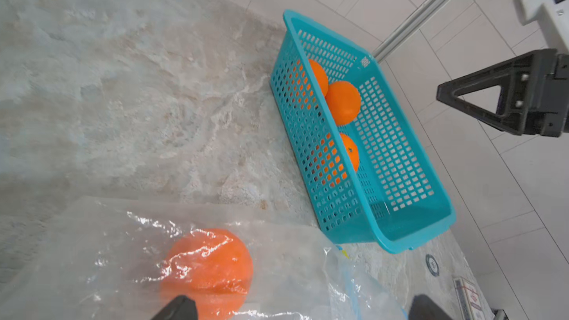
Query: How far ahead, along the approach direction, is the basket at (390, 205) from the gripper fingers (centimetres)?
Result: Approx. 34.8 cm.
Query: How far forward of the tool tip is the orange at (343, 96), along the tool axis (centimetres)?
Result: Approx. 38.8 cm.
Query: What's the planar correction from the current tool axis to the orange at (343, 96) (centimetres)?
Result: 7.2 cm to the right, 3.4 cm down.
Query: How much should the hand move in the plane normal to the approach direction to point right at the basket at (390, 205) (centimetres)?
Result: 17.0 cm to the right, 22.3 cm down.
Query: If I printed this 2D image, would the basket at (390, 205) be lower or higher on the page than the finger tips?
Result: Higher.
